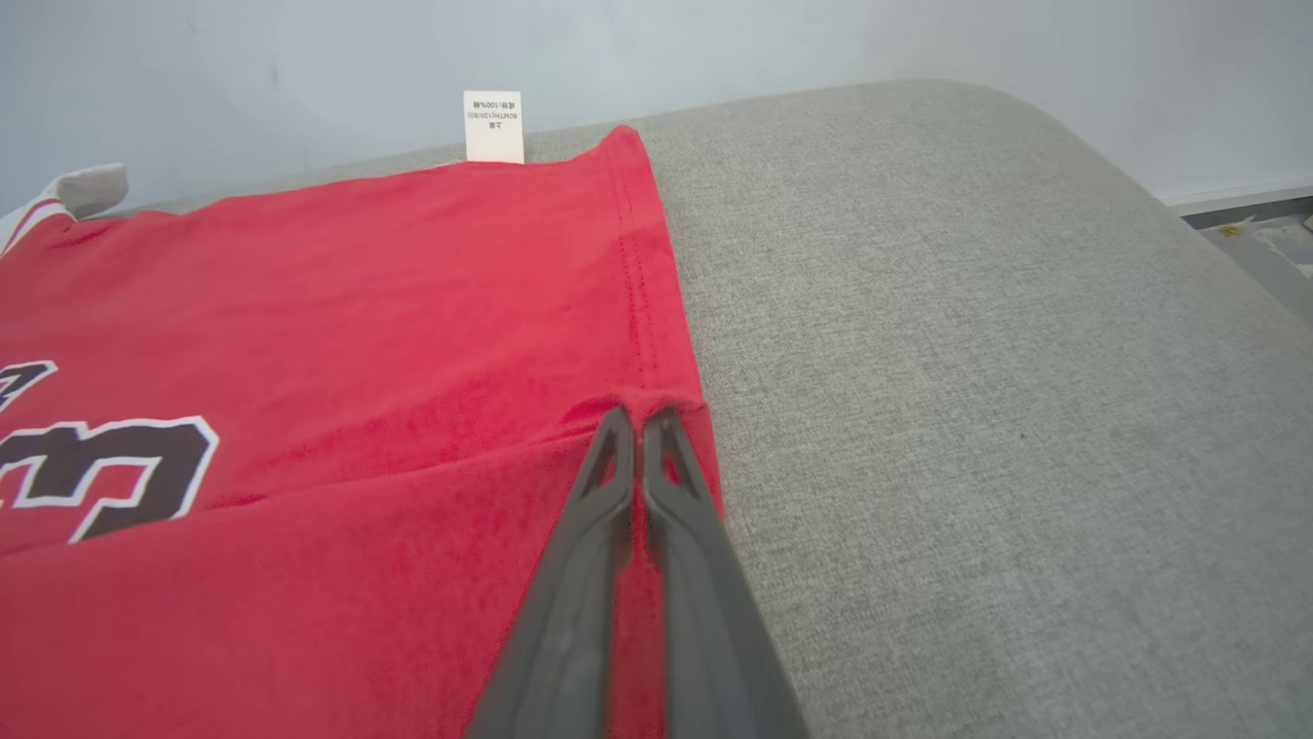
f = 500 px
**Which is nearer in depth, the white care label or the red cloth?**
The red cloth.

**Width of the white care label please.**
Roughly 0.025 m.

**Quick check: how far is the red cloth at (403,324) from the white care label at (494,116)?**
Roughly 0.114 m.

**distance camera the grey cushion**
Roughly 0.156 m.

